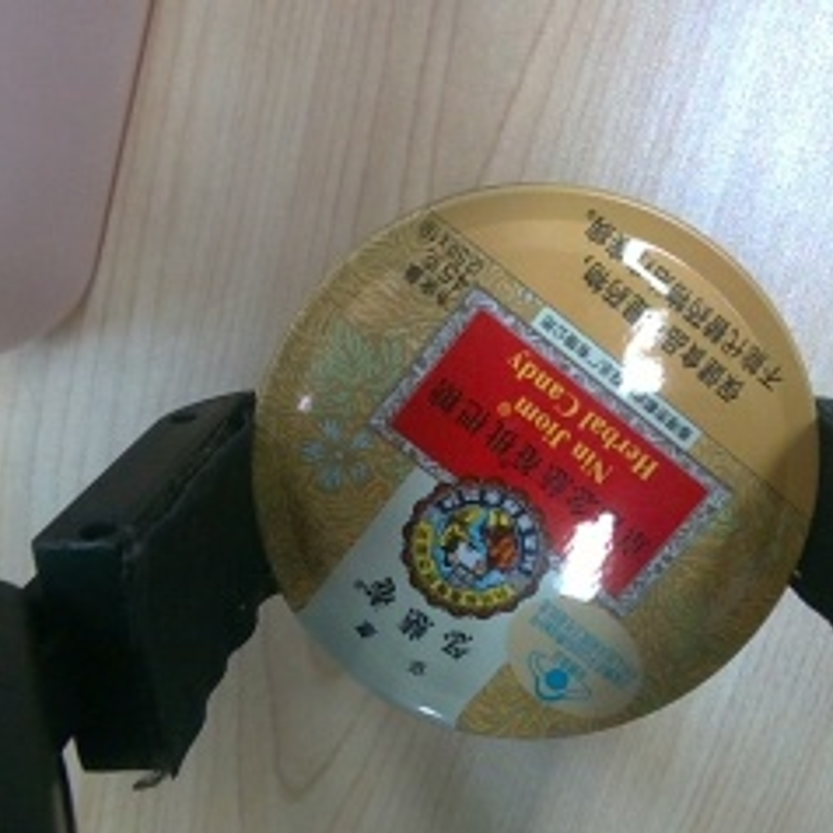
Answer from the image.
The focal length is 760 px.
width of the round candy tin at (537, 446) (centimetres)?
6.8 centimeters

